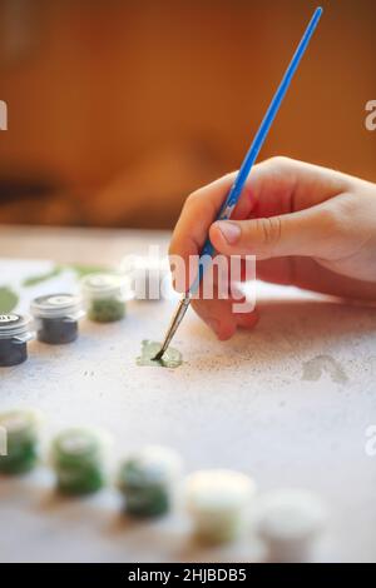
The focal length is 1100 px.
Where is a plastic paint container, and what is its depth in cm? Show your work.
Location: (291, 524)
Endpoints: (287, 562), (295, 489)
Size in pixels = √((295 - 287)² + (562 - 489)²) = 73 px
Actual size ≈ 2.5 cm
Distance from the camera = focal length · actual size / size in pixels = 1100 · 2.5 / 73 = 37.7 cm
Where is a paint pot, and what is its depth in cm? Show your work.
Location: (218, 504)
Endpoints: (214, 543), (222, 469)
Size in pixels = √((222 - 214)² + (543 - 469)²) = 74 px
Actual size ≈ 2.6 cm
Distance from the camera = focal length · actual size / size in pixels = 1100 · 2.6 / 74 = 38.6 cm
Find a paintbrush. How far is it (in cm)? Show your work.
Location: (242, 178)
Endpoints: (159, 358), (320, 8)
Size in pixels = √((320 - 159)² + (358 - 8)²) = 385 px
Actual size ≈ 17.8 cm
Distance from the camera = focal length · actual size / size in pixels = 1100 · 17.8 / 385 = 50.9 cm
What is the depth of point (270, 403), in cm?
45.8
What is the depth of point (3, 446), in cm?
41.5
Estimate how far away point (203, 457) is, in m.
0.420
